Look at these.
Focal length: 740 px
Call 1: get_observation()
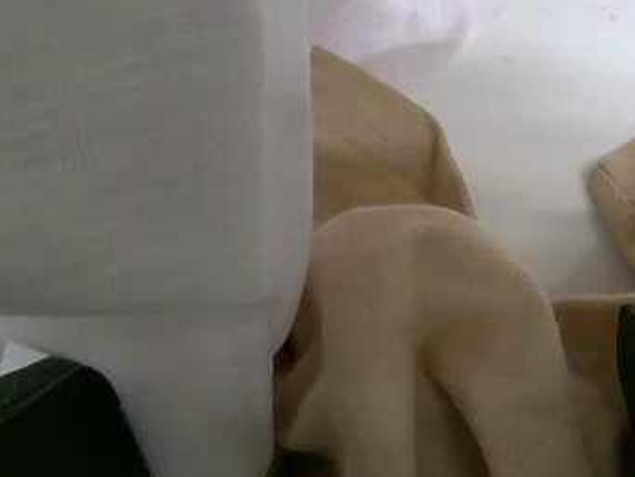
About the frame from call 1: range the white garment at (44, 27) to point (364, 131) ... 13.5 cm
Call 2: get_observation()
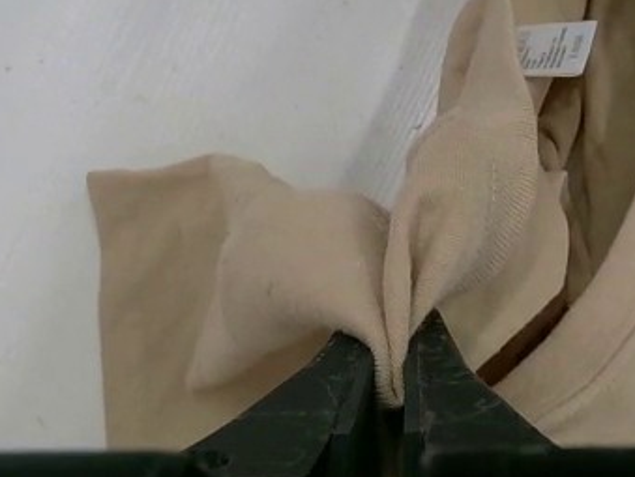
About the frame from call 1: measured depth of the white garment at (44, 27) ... 7.7 cm
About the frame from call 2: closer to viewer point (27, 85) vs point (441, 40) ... point (441, 40)
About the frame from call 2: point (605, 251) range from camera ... 24.5 cm
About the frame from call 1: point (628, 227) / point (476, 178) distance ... 4.9 cm
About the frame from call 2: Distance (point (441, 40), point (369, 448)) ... 23.0 cm
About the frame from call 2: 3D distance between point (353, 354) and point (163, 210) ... 21.4 cm
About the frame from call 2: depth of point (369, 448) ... 10.3 cm
